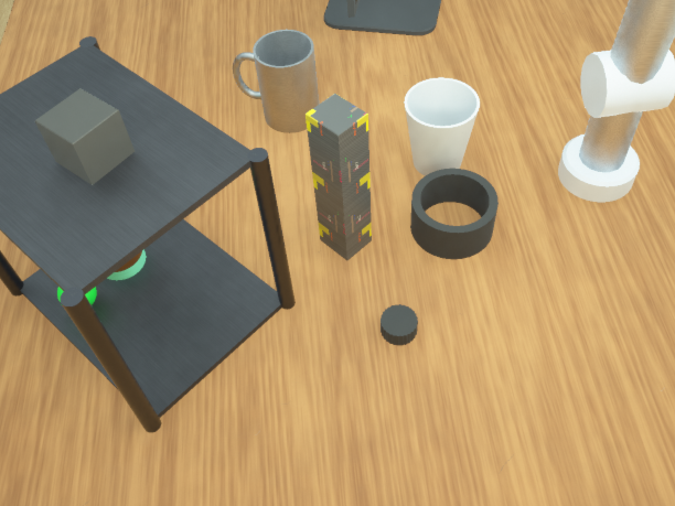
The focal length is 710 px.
[request] I want to know how far the cube seen at [85, 136] is from the box seen at [341, 174].
(A) 24 centimetres
(B) 12 centimetres
[reply] (A) 24 centimetres
[request] how far away is the cap seen at [398, 324] from the camera in this shot
(A) 73 centimetres
(B) 106 centimetres
[reply] (A) 73 centimetres
[request] please estimate depth for the box seen at [341, 174]
(A) 70 centimetres
(B) 120 centimetres
(C) 206 centimetres
(D) 41 centimetres
[reply] (A) 70 centimetres
[request] Which is farther away in this picture, the cube seen at [85, 136] or pixel [85, 70]?
(A) pixel [85, 70]
(B) the cube seen at [85, 136]
[reply] (A) pixel [85, 70]
[request] distance camera pixel [2, 219]
(A) 241 centimetres
(B) 92 centimetres
(C) 57 centimetres
(D) 149 centimetres
[reply] (C) 57 centimetres
